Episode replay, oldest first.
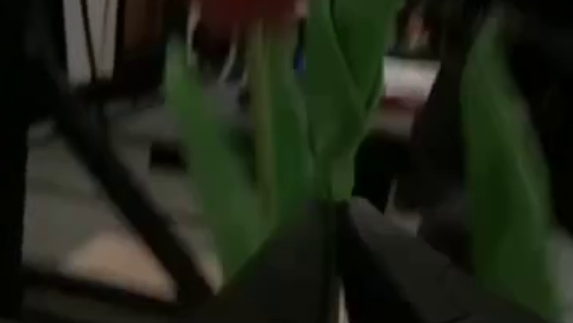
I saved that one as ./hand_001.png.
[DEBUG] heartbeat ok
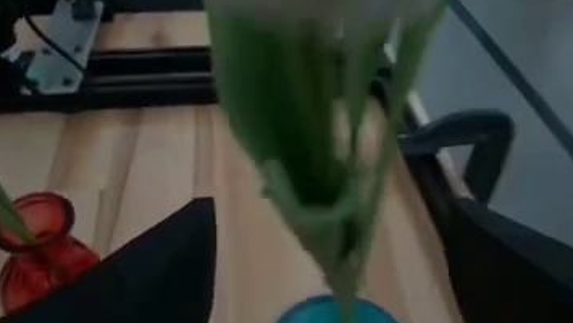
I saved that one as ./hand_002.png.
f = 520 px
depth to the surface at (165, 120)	472mm
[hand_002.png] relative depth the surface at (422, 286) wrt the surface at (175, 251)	276mm
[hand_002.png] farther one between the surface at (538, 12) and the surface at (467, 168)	The surface at (538, 12)
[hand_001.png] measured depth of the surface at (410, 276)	72mm
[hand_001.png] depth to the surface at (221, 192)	122mm
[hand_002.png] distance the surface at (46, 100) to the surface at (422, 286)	353mm
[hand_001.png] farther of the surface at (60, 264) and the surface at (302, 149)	The surface at (60, 264)
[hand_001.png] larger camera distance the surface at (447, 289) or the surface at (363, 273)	The surface at (363, 273)
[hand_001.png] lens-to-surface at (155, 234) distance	391mm
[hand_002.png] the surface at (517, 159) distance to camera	1717mm
